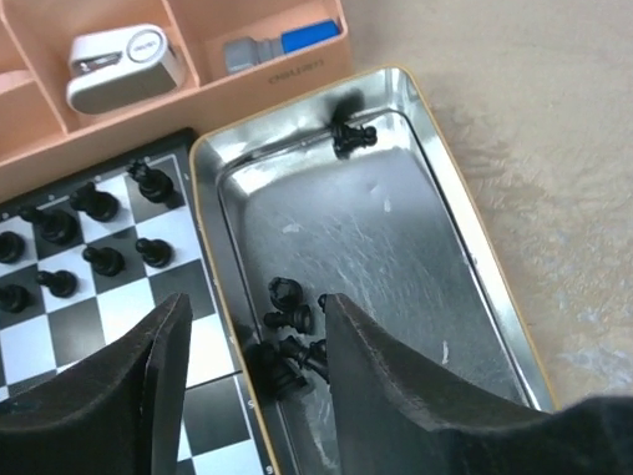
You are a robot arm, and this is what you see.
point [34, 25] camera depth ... 0.273 m
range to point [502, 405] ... 0.077 m
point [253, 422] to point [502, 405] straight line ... 0.203 m
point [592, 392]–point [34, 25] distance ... 0.332 m
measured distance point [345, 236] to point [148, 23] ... 0.159 m
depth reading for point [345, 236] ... 0.292 m
